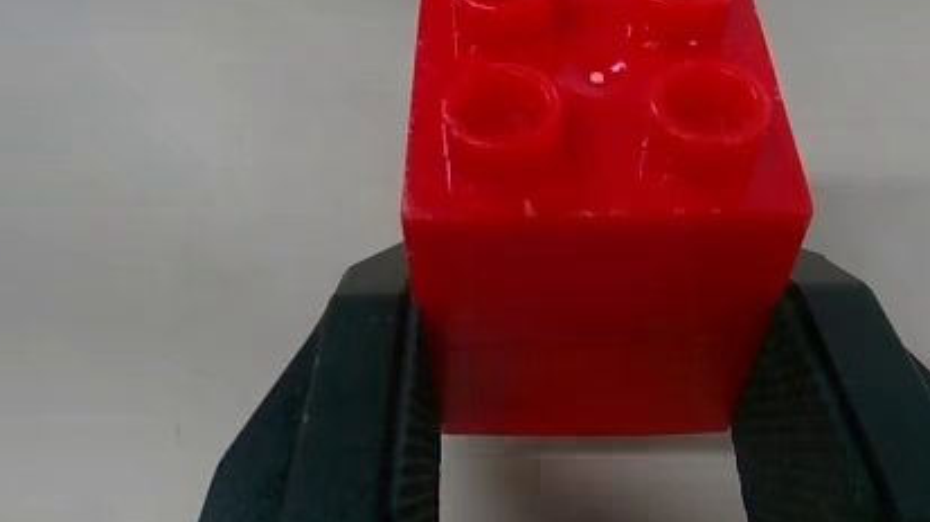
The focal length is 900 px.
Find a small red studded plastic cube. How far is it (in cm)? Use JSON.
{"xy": [606, 194], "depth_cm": 6.9}
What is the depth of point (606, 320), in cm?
7.6
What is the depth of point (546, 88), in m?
0.071
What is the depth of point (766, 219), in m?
0.068
